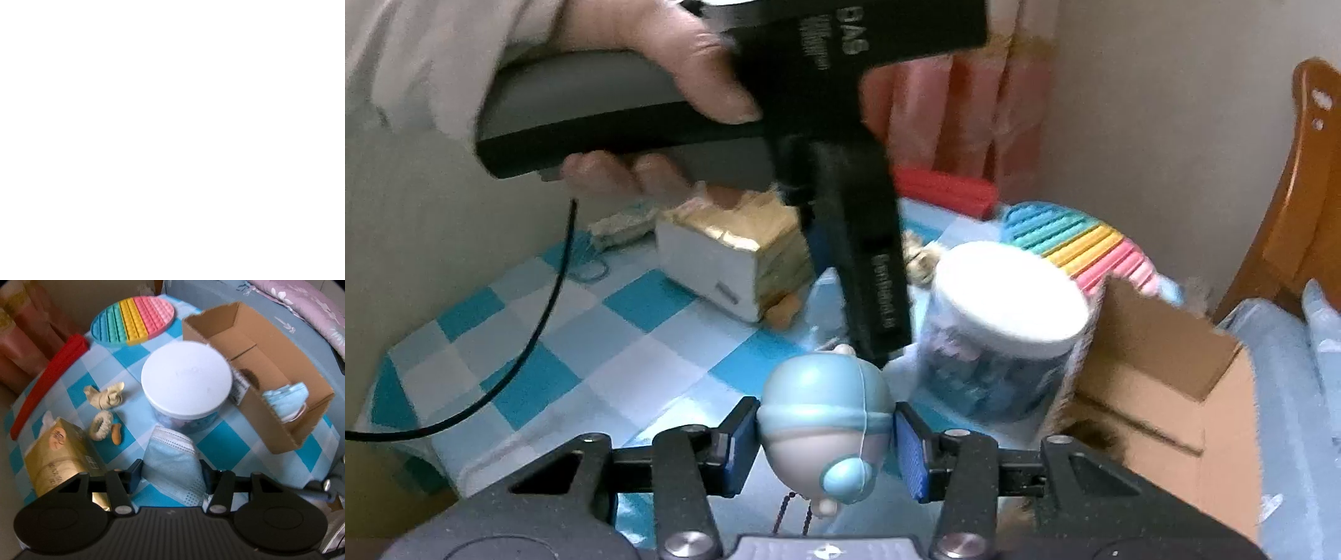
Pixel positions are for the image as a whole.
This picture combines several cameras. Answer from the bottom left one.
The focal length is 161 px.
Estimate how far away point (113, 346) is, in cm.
26.5
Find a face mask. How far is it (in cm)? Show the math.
Location: (172, 463)
Edges: (166, 495), (188, 437)
Apparent span = √((188 − 166)² + (495 − 437)²) = 62 px
True span ≈ 5.2 cm
Distance from the camera = focal length × true span / apparent span = 161 × 5.2 / 62 = 13.5 cm
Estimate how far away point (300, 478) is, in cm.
17.1
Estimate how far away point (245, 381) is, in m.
0.16
